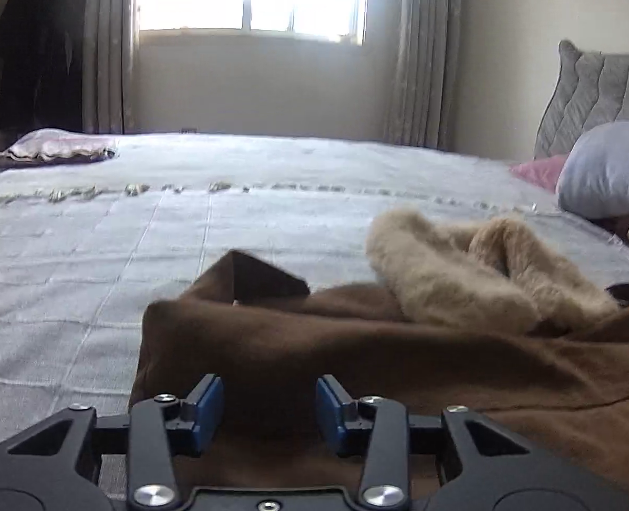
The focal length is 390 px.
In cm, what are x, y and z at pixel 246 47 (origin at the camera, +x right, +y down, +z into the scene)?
(-34.9, -119.0, 195.6)

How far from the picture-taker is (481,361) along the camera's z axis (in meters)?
0.212

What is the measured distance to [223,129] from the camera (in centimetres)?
210.1

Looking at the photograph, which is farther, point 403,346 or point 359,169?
point 359,169

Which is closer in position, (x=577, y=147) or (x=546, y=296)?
(x=546, y=296)

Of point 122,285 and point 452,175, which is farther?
point 452,175

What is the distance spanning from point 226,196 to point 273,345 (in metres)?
0.419

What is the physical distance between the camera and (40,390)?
0.585 ft

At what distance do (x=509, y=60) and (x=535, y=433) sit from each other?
87.30 inches

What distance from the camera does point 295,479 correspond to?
0.142 metres

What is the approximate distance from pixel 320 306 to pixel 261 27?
228.7 centimetres

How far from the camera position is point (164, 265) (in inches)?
13.53

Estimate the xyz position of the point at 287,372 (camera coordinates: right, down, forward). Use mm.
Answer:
(-12, 55, 178)

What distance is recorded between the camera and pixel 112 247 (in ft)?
1.219

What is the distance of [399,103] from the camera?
2108 millimetres

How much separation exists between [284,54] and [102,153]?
158.2 cm

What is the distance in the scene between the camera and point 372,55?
83.27 inches

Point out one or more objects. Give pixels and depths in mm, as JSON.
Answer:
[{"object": "grey bedspread", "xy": [29, 273], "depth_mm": 299}]
